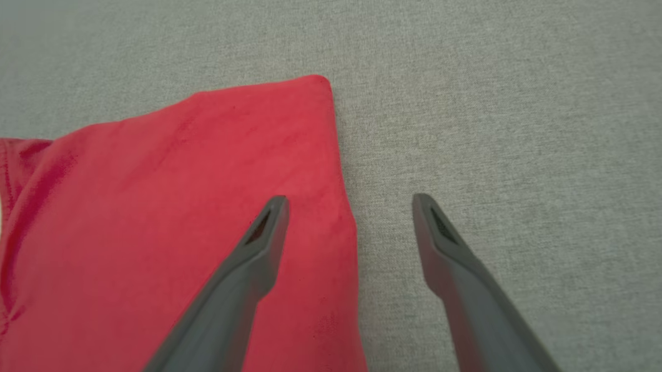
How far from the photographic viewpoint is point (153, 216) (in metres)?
0.16

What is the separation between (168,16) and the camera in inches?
9.91

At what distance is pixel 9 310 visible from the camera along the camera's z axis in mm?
159

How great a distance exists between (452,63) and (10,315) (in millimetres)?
282

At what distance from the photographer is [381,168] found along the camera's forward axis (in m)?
0.17

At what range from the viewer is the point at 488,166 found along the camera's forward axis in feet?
0.51

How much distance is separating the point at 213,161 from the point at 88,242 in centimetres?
7.6

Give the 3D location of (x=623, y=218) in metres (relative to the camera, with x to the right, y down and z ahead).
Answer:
(0.136, 0.015, 0.137)

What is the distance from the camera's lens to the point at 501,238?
144 mm

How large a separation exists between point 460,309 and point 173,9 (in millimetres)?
305

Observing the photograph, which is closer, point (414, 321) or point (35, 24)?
point (414, 321)

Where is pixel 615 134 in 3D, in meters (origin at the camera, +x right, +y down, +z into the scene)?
(0.146, -0.026, 0.150)

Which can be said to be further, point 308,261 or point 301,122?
point 301,122

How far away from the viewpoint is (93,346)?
0.474 feet

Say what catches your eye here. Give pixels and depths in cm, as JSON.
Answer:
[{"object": "red cloth", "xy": [157, 235], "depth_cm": 15.4}]

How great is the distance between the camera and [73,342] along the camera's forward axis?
14.7 centimetres

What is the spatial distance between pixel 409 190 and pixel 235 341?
0.374ft

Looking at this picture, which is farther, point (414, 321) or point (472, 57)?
point (472, 57)
